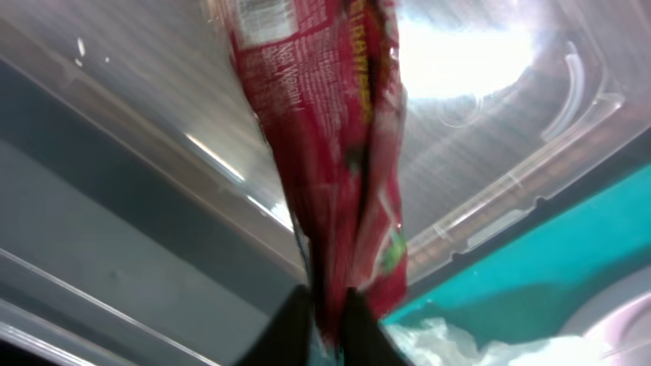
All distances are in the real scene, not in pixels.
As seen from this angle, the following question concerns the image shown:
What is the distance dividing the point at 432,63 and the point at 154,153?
140 millimetres

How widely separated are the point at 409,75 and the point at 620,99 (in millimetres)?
96

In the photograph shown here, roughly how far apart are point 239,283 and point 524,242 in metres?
0.175

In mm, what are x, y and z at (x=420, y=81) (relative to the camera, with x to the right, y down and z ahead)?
(42, -46, 148)

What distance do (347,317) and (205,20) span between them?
0.431 ft

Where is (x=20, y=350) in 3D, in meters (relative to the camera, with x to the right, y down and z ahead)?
(-0.223, 0.121, 0.240)

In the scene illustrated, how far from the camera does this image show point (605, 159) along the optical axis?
0.160 metres

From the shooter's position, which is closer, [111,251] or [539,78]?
[539,78]

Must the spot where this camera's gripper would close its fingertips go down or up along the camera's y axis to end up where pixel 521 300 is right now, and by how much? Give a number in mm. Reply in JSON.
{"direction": "down", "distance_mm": 42}

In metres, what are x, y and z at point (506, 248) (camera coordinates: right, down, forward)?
(0.105, 0.038, 0.192)

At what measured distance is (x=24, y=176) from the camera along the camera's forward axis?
18.0 centimetres

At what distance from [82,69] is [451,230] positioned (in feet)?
0.661

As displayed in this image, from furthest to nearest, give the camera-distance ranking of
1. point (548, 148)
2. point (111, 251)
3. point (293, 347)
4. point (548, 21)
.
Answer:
1. point (111, 251)
2. point (548, 148)
3. point (548, 21)
4. point (293, 347)

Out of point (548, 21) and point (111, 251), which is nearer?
point (548, 21)

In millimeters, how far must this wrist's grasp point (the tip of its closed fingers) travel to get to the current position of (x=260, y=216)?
100

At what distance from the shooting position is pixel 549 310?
215 millimetres

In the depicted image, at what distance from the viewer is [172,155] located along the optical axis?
16.8 cm

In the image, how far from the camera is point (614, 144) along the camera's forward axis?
6.14 inches

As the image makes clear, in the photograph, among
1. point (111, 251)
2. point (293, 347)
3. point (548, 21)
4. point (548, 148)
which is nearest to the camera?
point (293, 347)

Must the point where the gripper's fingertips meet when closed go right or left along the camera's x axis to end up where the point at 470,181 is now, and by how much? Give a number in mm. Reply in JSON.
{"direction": "right", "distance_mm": 75}

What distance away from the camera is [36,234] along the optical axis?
0.201m

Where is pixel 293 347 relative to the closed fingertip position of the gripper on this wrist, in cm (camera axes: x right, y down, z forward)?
(-0.5, -0.3, -3.4)

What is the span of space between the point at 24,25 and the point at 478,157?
0.708 ft

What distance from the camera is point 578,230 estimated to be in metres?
0.184

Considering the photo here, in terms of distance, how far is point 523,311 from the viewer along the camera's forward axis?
21.7cm

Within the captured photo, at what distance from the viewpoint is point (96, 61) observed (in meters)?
0.149

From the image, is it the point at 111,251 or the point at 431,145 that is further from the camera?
the point at 111,251
